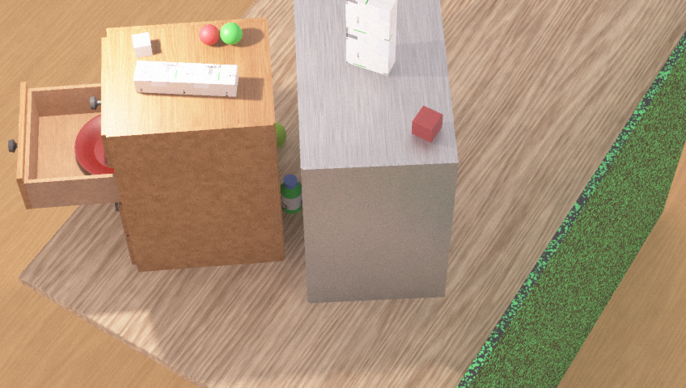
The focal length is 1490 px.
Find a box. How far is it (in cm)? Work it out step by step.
Pixel: (186, 78)
Opposite edges: (134, 76), (237, 81)
Apparent size = √((237 − 134)² + (81 − 76)²) = 103 px
True size ≈ 19.4 cm
Depth = focal length × true size ÷ apparent size = 1490 × 19.4 ÷ 103 = 280.6 cm
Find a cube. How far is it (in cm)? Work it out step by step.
Pixel: (427, 124)
Opposite edges: (420, 137), (433, 110)
Apparent size = √((433 − 420)² + (137 − 110)²) = 30 px
True size ≈ 5.5 cm
Depth = focal length × true size ÷ apparent size = 1490 × 5.5 ÷ 30 = 273.2 cm
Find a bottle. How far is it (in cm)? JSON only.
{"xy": [291, 194], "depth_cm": 321.4}
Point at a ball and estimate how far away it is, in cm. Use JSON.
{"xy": [230, 33], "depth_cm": 286.8}
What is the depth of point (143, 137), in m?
2.793
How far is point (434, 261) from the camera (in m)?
3.032
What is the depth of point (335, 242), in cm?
295.0
